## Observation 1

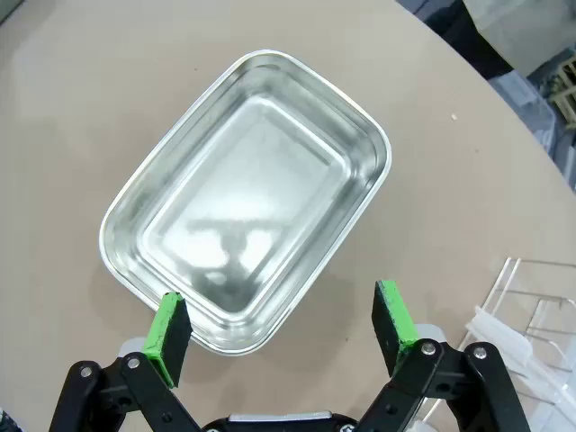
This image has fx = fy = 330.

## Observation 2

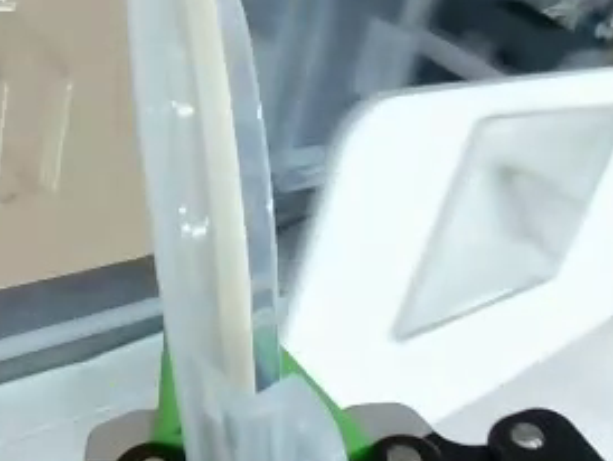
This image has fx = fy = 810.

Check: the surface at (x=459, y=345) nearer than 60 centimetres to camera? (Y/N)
N
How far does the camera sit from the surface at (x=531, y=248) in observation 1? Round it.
about 30 centimetres
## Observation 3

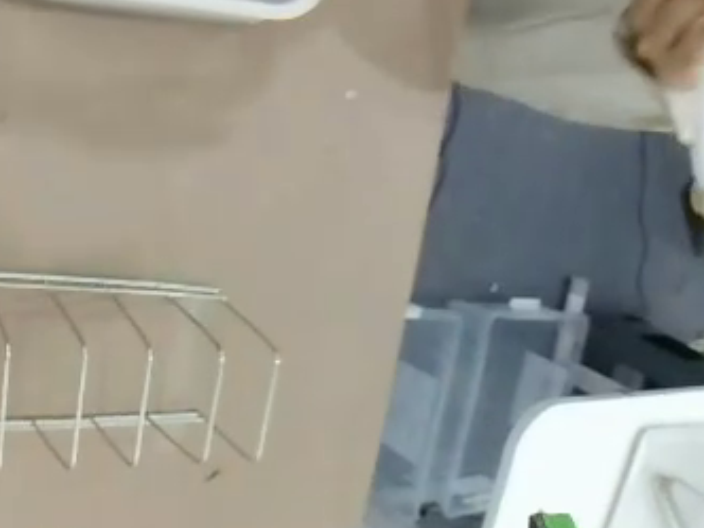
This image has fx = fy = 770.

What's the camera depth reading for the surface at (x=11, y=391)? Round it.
about 43 centimetres
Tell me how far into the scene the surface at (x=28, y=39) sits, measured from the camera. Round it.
about 39 centimetres
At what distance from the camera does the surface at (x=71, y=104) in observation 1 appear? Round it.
about 23 centimetres
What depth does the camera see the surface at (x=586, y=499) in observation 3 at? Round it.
about 80 centimetres
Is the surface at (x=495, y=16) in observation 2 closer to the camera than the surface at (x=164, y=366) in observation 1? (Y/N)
N
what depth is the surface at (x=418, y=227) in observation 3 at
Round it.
about 57 centimetres
